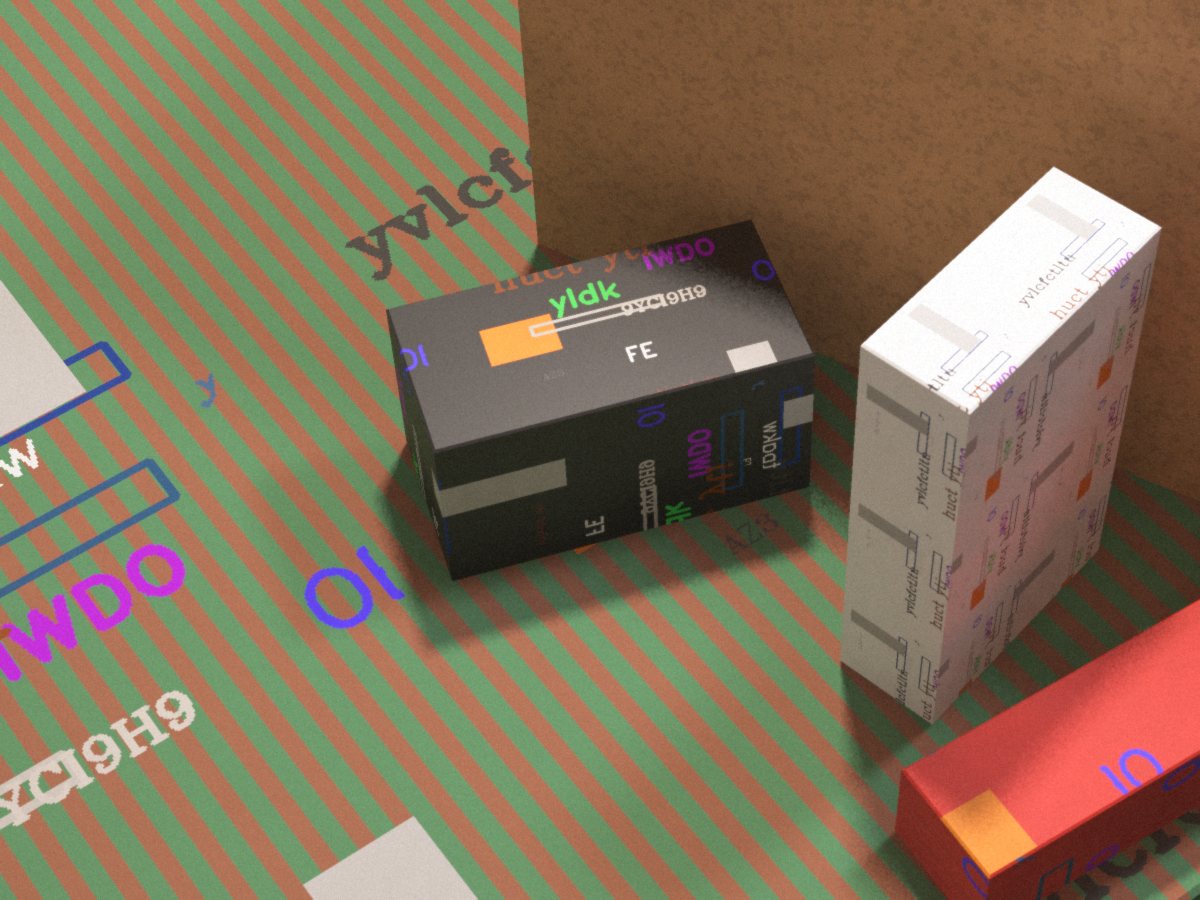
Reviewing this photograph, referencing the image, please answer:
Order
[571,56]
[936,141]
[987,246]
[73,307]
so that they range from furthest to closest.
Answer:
[73,307] → [571,56] → [936,141] → [987,246]

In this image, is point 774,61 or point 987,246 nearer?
point 987,246

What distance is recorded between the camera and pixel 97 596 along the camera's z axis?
0.86 metres

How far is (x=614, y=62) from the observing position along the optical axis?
85.5 cm

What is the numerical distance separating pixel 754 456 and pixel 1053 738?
14.7cm

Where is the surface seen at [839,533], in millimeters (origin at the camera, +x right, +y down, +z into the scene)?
(81, 28, 863)

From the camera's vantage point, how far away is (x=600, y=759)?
812 mm

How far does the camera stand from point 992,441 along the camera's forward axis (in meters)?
0.72

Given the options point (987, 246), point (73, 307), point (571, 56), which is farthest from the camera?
point (73, 307)

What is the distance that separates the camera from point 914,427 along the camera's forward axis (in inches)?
28.13

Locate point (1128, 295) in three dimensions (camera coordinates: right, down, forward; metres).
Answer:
(0.153, -0.045, 0.740)

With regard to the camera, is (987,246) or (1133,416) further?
(1133,416)

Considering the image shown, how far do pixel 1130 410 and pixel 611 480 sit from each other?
0.17 metres

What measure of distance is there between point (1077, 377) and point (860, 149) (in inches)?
4.88

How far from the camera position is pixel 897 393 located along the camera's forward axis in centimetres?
71.0

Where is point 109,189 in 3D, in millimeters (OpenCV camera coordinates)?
(-187, -99, 977)

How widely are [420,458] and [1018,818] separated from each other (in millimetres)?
235

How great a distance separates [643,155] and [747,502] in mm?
125

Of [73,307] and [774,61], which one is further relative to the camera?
[73,307]

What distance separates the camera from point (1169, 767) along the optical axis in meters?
0.76

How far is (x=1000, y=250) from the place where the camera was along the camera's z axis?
0.73 m

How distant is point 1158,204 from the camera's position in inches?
30.55

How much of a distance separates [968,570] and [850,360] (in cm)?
16.2
